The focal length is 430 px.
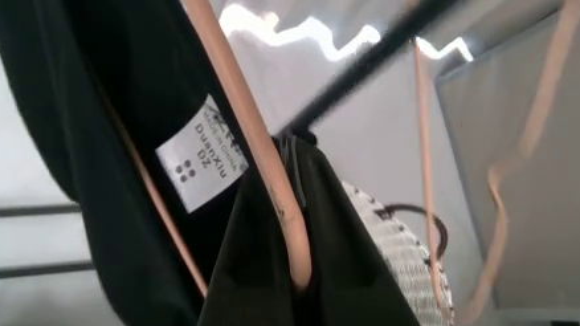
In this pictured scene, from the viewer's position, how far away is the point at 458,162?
4.973 feet

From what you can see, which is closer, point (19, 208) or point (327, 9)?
point (19, 208)

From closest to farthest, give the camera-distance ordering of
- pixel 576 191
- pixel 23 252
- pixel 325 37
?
pixel 23 252
pixel 576 191
pixel 325 37

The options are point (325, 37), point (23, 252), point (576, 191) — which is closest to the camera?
point (23, 252)

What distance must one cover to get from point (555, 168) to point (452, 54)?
527 mm

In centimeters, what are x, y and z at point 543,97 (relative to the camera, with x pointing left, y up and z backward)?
(-70.5, 18.4, -126.8)

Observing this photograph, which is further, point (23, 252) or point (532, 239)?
point (532, 239)

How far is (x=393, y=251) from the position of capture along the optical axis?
927 millimetres

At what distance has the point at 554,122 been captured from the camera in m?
1.28

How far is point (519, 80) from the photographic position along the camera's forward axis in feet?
4.45

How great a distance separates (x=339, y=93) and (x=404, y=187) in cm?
110.3

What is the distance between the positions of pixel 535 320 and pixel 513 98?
0.66 metres

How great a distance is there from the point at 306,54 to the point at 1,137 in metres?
0.91

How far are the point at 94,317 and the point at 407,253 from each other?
2.422 ft

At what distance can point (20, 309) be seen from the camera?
0.93m

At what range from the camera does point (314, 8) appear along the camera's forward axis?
1.28 meters

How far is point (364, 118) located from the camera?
143.7 centimetres

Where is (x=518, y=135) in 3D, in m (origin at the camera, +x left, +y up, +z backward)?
(-0.684, 0.082, -1.362)

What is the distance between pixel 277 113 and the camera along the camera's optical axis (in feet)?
4.32

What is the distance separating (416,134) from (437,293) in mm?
757

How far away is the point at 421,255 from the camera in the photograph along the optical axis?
85.4 centimetres

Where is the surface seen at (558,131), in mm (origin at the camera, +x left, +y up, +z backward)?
(-742, 87, -1265)

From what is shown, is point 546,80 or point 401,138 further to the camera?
point 401,138
